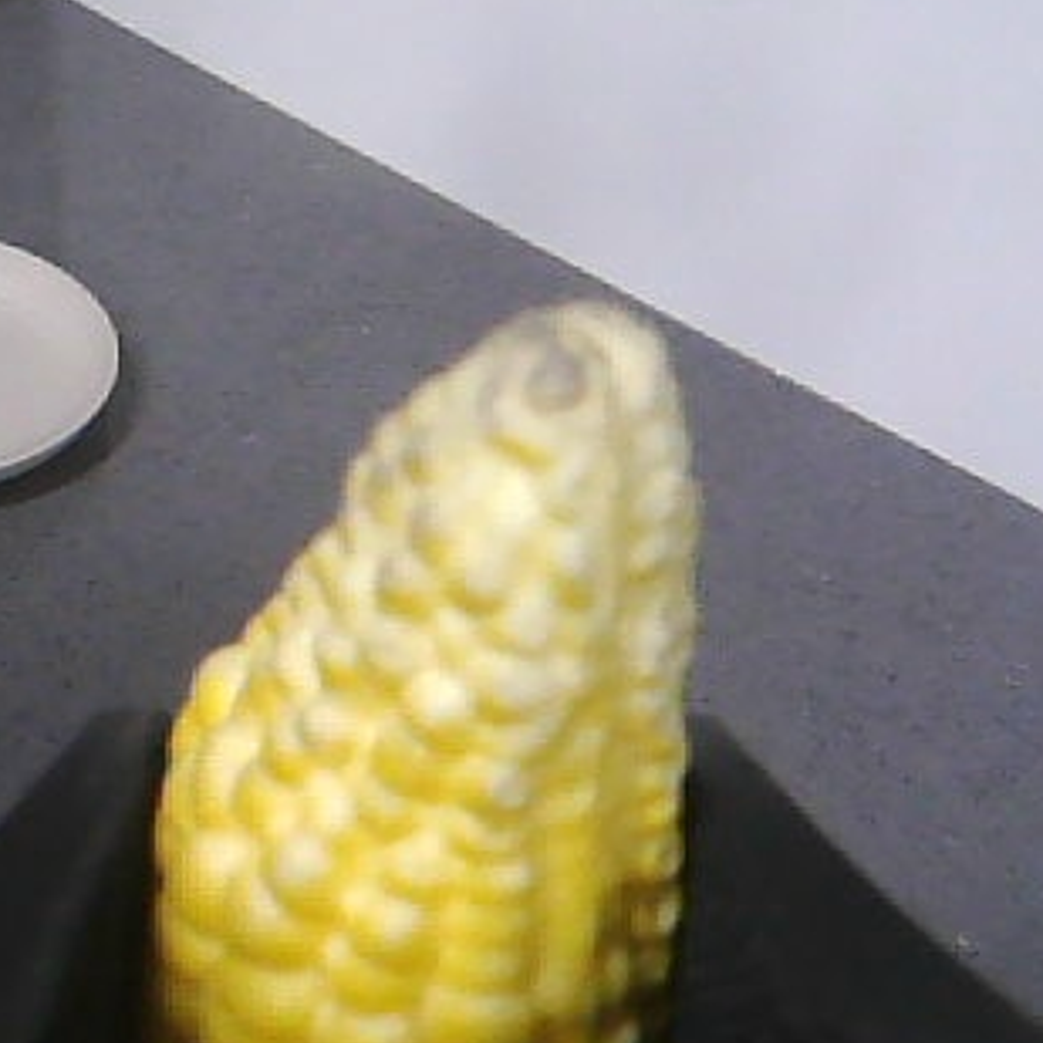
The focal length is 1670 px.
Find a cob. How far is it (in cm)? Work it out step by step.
Pixel: (423, 808)
Opposite edges: (167, 773), (678, 826)
Span in pixels = √((678 − 167)² + (826 − 773)²) = 514 px
Real span ≈ 3.2 cm
Depth = focal length × real span ÷ span in pixels = 1670 × 3.2 ÷ 514 = 10.4 cm
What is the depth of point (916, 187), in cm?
86.5
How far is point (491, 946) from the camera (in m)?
0.09
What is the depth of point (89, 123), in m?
1.04
